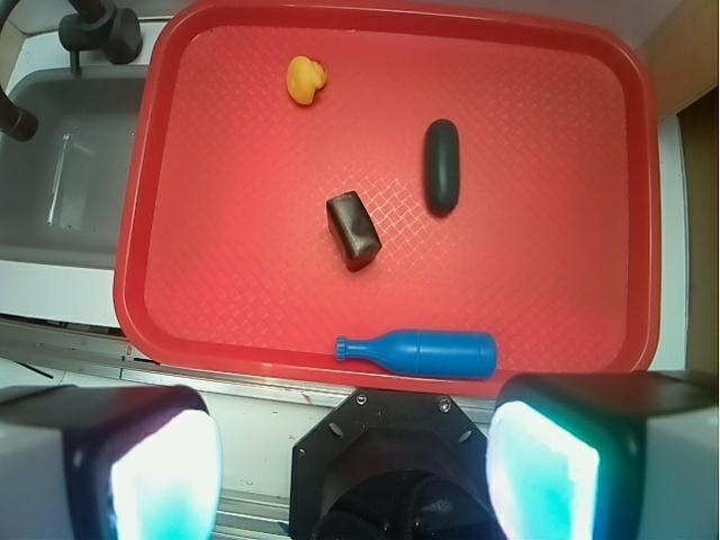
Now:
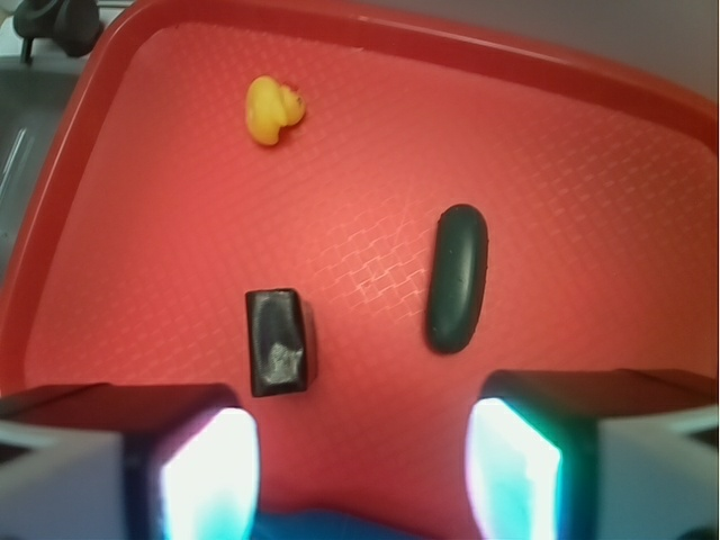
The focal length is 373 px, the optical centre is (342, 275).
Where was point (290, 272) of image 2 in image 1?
[341, 186]
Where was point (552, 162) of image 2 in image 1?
[495, 86]
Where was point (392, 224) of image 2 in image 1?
[401, 142]
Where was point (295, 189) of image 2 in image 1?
[330, 131]
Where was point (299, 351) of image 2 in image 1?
[369, 220]
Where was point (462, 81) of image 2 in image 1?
[426, 42]
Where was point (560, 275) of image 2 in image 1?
[514, 155]
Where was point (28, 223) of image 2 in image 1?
[133, 189]
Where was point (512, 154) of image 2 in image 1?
[468, 85]
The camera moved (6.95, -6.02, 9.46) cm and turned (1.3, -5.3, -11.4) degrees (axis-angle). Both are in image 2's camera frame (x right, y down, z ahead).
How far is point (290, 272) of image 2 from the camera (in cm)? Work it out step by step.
In image 1: (341, 186)
Lens distortion: small
Corrected for the turn = (341, 186) rotated by (-1.3, 5.3, 11.4) degrees = (392, 199)
Parallax in x = 392 − 290 = 102 px
Pixels from centre = 392 − 342 = 50 px
Depth = (focal length × move right − pixels from centre × move ahead) / parallax = (373 × 6.95 − 50 × 9.46) / 102 = (2592.35 − 473) / 102 = 2119.35 / 102 = 20.8 cm
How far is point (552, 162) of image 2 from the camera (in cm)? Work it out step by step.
In image 1: (495, 86)
Lens distortion: too large to triangulate
Depth by eye ≈ 20.7 cm
